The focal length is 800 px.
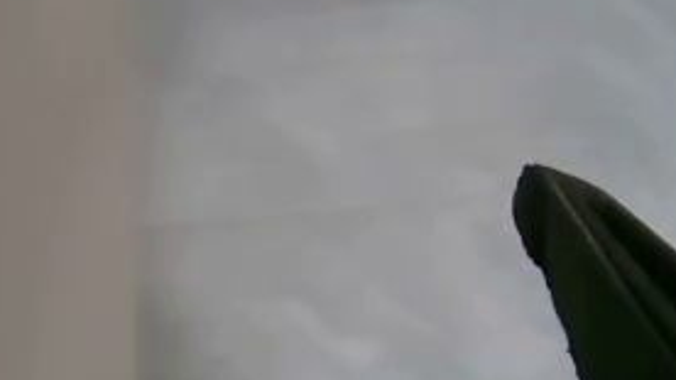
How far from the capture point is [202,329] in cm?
70.8

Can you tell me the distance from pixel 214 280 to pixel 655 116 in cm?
41.6

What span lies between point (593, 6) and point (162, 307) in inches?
18.80

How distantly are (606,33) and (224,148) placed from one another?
0.360m

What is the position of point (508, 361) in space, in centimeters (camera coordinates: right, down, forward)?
(14.2, 14.9, 73.5)

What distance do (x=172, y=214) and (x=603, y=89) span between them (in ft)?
1.316

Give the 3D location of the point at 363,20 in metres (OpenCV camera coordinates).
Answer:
(0.020, -0.156, 0.765)

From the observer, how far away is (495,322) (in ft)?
2.422

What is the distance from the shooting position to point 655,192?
2.531 ft

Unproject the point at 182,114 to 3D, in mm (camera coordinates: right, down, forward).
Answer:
(-144, -70, 729)

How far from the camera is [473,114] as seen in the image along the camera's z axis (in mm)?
762

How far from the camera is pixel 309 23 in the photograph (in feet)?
2.490

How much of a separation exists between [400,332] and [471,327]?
61mm

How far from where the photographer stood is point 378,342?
0.725 m

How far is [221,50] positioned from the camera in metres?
0.745

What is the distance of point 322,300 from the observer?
0.723m

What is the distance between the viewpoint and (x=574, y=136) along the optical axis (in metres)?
0.771
